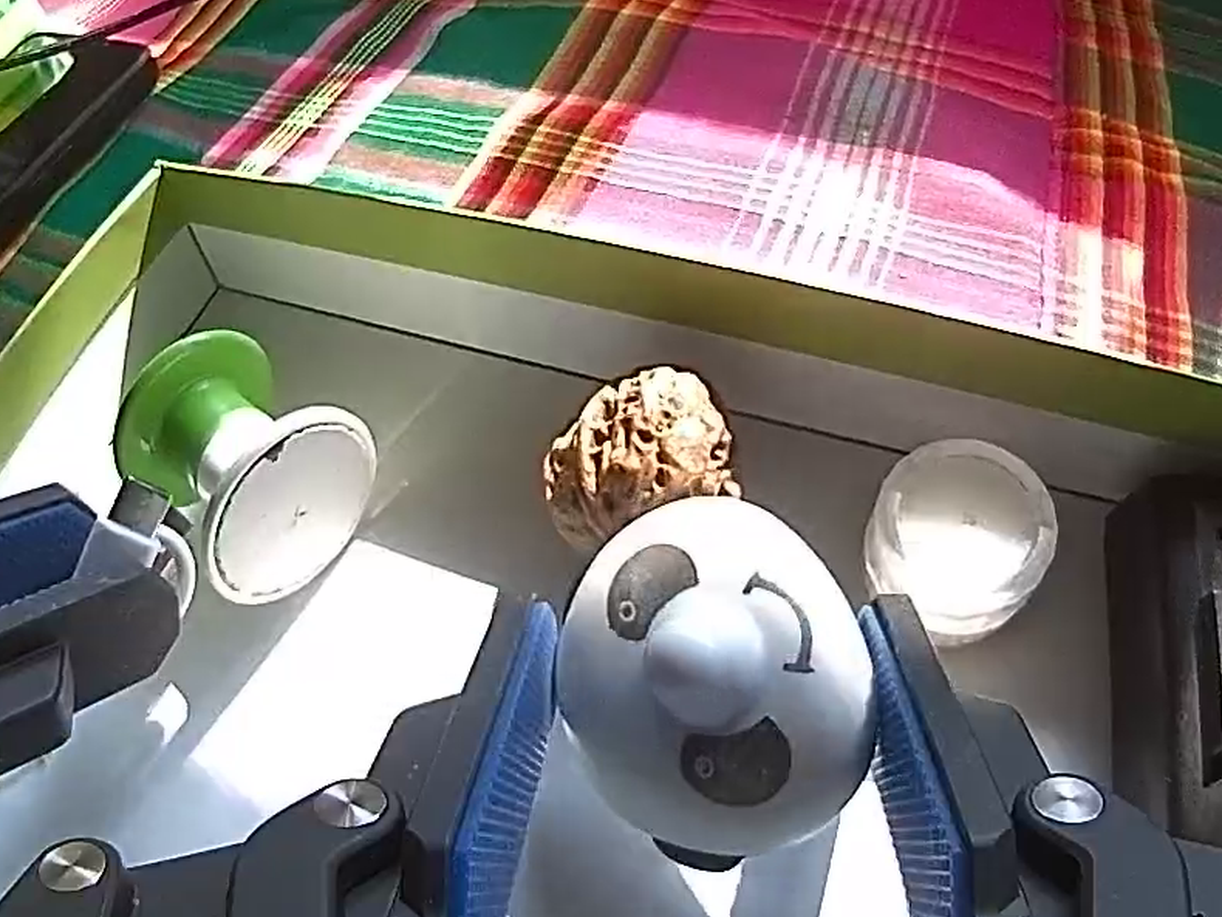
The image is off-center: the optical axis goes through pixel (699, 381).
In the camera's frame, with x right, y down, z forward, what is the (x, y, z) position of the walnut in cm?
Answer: (-0.7, 0.8, 13.0)
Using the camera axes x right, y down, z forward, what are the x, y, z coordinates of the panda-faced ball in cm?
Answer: (0.2, 3.3, 10.0)
